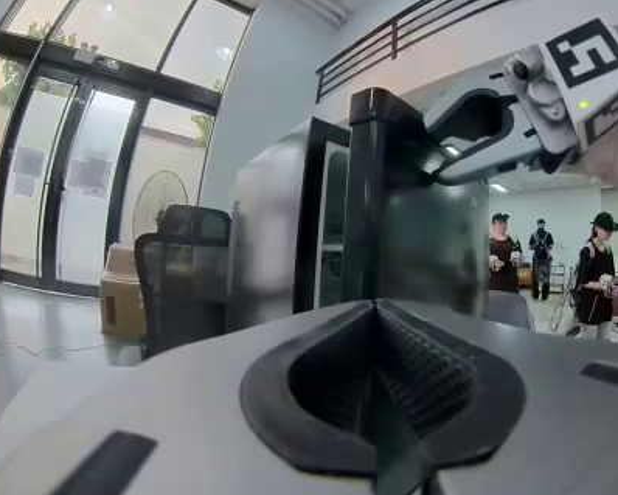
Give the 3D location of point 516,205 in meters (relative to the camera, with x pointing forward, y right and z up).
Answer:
(4.635, 5.502, 0.869)

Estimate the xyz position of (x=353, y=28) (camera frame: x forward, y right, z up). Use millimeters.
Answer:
(2661, 499, 3449)

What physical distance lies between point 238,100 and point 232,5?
183.2 cm

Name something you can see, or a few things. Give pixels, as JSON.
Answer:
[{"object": "fridge", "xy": [378, 205]}]

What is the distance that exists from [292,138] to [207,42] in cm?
391.4

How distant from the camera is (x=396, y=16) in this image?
1772 mm

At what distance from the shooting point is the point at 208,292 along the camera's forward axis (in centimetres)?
111.6

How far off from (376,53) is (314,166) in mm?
3041

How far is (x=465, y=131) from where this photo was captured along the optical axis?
0.181 metres

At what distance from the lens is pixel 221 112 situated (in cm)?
280.1

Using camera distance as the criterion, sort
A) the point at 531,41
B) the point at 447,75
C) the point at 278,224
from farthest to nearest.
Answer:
the point at 447,75
the point at 531,41
the point at 278,224

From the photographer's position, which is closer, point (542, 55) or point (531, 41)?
point (542, 55)

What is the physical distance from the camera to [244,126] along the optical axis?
2.958m

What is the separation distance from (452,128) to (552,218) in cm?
691.9

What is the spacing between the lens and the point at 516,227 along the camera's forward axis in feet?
15.376

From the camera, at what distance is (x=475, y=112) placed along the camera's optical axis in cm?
15.9

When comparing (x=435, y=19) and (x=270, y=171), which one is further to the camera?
(x=435, y=19)

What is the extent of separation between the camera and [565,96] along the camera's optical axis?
0.071 meters
